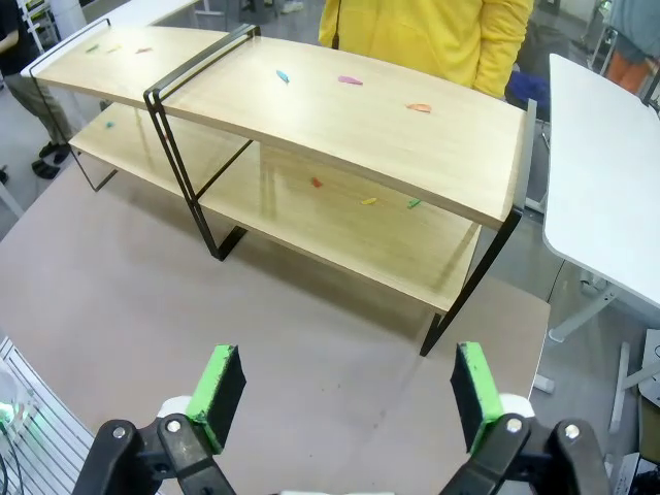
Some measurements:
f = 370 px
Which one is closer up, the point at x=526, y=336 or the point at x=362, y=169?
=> point at x=362, y=169
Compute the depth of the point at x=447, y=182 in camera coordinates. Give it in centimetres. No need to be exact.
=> 32
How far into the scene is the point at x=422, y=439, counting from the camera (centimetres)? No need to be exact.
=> 50
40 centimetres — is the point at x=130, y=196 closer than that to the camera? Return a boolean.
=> False
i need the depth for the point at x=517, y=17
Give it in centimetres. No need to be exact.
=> 61
